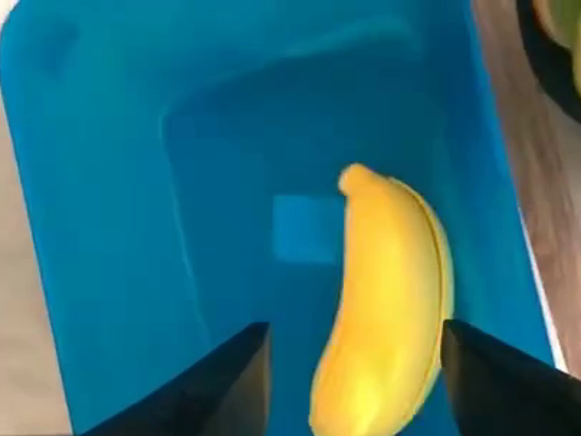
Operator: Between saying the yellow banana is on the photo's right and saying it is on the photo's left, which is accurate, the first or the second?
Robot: the first
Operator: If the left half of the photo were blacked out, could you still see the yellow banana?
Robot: yes
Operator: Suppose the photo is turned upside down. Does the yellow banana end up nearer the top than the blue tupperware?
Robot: yes
